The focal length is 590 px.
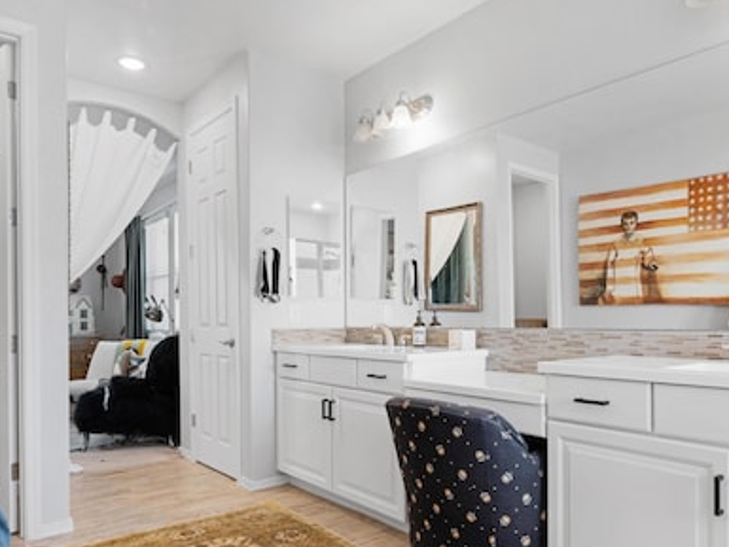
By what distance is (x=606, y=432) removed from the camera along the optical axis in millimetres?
1833

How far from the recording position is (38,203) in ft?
9.82

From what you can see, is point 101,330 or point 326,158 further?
point 101,330

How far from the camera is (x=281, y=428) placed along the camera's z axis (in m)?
3.57

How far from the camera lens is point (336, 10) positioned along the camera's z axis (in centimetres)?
324

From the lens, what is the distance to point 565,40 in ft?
8.69

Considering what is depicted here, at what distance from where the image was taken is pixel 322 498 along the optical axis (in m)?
3.29

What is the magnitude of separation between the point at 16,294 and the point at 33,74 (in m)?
1.07

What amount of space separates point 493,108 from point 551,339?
121 cm

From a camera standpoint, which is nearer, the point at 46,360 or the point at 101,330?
the point at 46,360

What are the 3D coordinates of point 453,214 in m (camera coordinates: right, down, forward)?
(0.50, -0.32, 3.23)

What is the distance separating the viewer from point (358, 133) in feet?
12.5

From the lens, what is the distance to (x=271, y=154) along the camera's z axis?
3.78 m

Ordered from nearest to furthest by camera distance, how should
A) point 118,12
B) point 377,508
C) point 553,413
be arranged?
1. point 553,413
2. point 377,508
3. point 118,12

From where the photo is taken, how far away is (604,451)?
1833 mm

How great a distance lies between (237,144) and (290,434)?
183 centimetres

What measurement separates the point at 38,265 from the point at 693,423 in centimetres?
291

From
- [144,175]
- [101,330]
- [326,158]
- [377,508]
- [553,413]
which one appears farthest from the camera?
[101,330]

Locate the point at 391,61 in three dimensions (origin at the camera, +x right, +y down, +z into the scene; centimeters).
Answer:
(18, -132, 374)

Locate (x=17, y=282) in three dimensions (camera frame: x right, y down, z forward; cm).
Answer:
(-167, 5, 295)

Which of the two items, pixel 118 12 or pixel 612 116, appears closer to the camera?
pixel 612 116

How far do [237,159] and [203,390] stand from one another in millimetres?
1608

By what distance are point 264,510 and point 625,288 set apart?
212 cm
